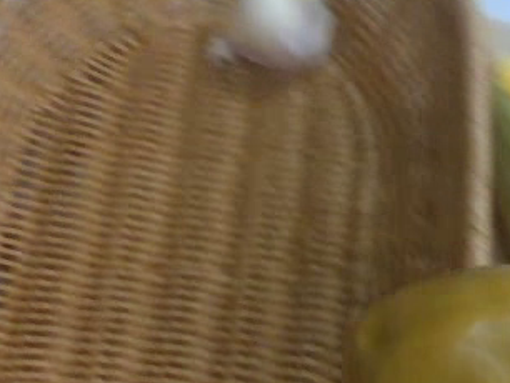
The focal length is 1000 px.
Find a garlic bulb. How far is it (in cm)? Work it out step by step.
Pixel: (284, 24)
Endpoints: (234, 2), (330, 45)
Apparent size = √((330 - 234)² + (45 - 2)²) = 105 px
True size ≈ 4.7 cm
Distance = focal length × true size / apparent size = 1000 × 4.7 / 105 = 44.8 cm
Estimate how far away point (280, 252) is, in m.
0.434
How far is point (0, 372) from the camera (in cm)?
42.0
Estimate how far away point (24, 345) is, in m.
0.425
